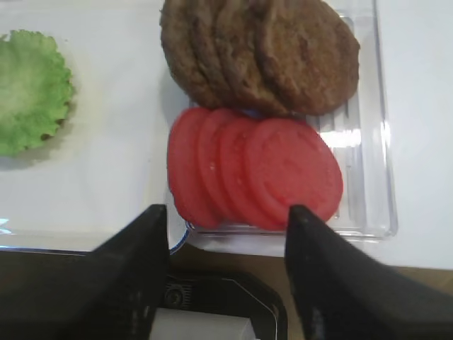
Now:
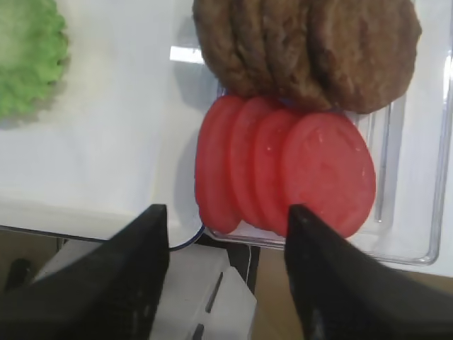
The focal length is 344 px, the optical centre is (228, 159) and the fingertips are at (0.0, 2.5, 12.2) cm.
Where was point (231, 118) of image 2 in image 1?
[198, 123]
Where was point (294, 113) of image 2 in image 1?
[257, 120]
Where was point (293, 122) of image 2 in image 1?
[254, 126]
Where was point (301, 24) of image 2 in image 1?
[248, 42]
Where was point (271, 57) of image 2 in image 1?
[225, 68]
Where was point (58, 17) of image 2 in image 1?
[65, 69]
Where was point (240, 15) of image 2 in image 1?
[197, 38]
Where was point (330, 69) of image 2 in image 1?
[275, 74]
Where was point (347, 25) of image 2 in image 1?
[287, 41]
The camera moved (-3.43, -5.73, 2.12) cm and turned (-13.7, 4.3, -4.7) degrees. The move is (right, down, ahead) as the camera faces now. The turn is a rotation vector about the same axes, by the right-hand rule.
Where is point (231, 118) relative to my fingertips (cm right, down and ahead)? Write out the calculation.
Match in image 1: (198, 123)
Lens distortion: small
With the camera's turn undone = (198, 123) rotated by (13.7, -4.3, 4.7) degrees = (176, 32)
Shift in y = 32 - 118 = -86 px
Pixels from centre = 32 - 159 = -127 px
Depth = (focal length * move down - pixels from centre * move ahead) / shift = (344 * (-5.73) - (-127) * 2.12) / (-86) = (-1971.12 - (-269.24)) / (-86) = -1701.88 / (-86) = 19.8 cm
Right of the camera = (x - centre x) * depth / focal length = (231 - 228) * 19.8 / 344 = 0.2 cm
Down from the camera = (y - centre y) * depth / focal length = (118 - 159) * 19.8 / 344 = -2.4 cm
From the fingertips = (right, down, depth) - fingertips = (0.2, -2.4, 19.8) - (0.0, 2.5, 12.2) = (0.2, -4.9, 7.6) cm
Between the fingers? no
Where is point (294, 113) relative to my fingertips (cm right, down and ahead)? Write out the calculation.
Match in image 1: (257, 120)
Lens distortion: small
With the camera's turn undone = (257, 120) rotated by (13.7, -4.3, 4.7) degrees = (239, 35)
Shift in y = 35 - 113 = -78 px
Pixels from centre = 35 - 159 = -124 px
Depth = (focal length * move down - pixels from centre * move ahead) / shift = (344 * (-5.73) - (-124) * 2.12) / (-78) = (-1971.12 - (-262.88)) / (-78) = -1708.24 / (-78) = 21.9 cm
Right of the camera = (x - centre x) * depth / focal length = (294 - 228) * 21.9 / 344 = 4.2 cm
Down from the camera = (y - centre y) * depth / focal length = (113 - 159) * 21.9 / 344 = -2.9 cm
From the fingertips = (right, down, depth) - fingertips = (4.2, -2.9, 21.9) - (0.0, 2.5, 12.2) = (4.2, -5.4, 9.7) cm
Between the fingers? no
